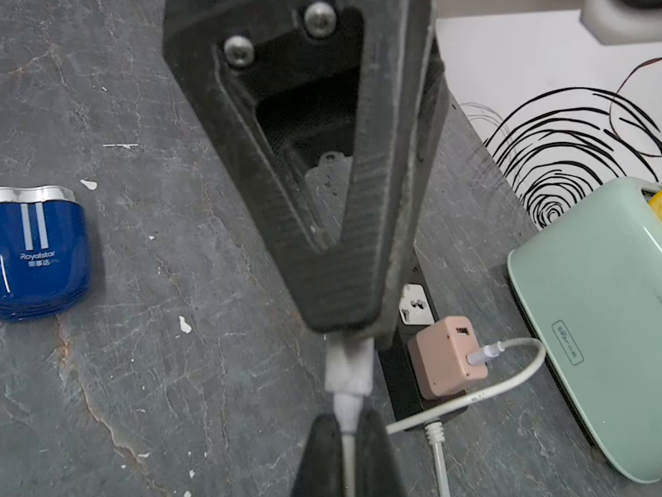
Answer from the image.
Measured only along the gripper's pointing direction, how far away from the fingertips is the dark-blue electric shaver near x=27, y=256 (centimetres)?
12.5 cm

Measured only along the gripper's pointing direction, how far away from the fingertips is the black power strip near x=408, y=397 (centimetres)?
15.7 cm

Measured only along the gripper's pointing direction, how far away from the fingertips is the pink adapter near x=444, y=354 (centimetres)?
15.5 cm

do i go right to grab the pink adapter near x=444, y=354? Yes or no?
yes

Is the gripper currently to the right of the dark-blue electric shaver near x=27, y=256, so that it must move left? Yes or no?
yes

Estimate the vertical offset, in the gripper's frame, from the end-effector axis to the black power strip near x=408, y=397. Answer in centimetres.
down by 18.1 cm

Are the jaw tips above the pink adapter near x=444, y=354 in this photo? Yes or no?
no

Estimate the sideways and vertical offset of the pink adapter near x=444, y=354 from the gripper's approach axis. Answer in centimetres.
right by 6.5 cm / down by 13.9 cm

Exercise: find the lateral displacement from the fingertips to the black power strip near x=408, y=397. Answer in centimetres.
right by 4.3 cm

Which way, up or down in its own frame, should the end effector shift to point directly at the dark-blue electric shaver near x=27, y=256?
down

